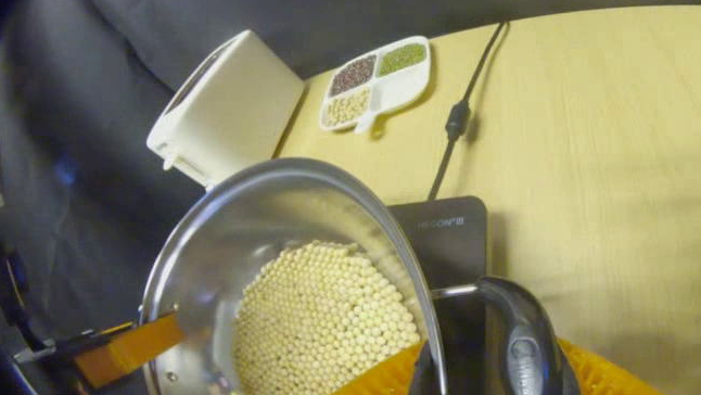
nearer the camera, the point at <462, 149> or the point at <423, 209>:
the point at <423, 209>
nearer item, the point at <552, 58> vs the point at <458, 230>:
the point at <458, 230>
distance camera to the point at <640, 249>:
17.4 cm
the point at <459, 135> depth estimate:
29.4 cm
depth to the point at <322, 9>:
41.2 cm
